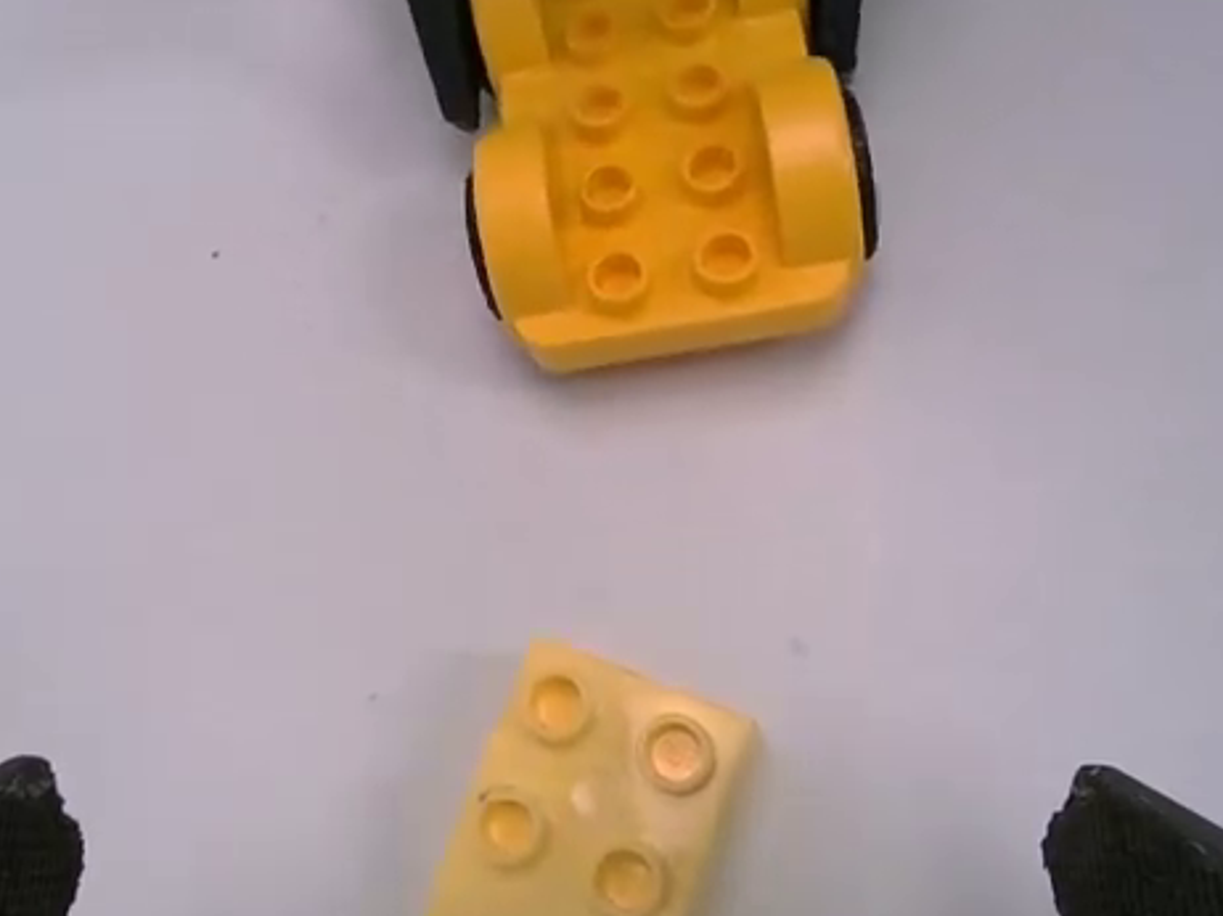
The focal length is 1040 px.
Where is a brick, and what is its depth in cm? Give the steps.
Pixel: (591, 856)
Opposite edges: (461, 809), (701, 899)
Apparent size = √((701 - 461)² + (899 - 809)²) = 256 px
True size ≈ 3.2 cm
Depth = focal length · true size / apparent size = 1040 · 3.2 / 256 = 13.0 cm
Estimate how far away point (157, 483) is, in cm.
18.8
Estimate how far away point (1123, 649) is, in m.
0.14
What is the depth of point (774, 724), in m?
0.15
